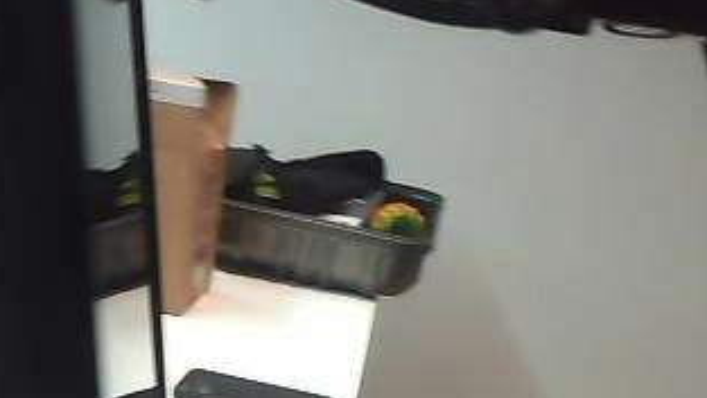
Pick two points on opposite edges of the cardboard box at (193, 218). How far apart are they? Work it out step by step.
True span ≈ 29.6 cm
Opposite edges: (193, 78), (193, 301)
Apparent span = 301 - 78 = 223 px
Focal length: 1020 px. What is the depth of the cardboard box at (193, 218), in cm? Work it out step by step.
Distance = focal length · true span / apparent span = 1020 · 29.6 / 223 = 135.4 cm
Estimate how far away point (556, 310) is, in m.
2.24
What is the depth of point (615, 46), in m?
2.05
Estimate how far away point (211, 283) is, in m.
1.49
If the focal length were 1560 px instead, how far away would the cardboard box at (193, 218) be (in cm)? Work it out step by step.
Distance = focal length · true span / apparent span = 1560 · 29.6 / 223 = 207.1 cm
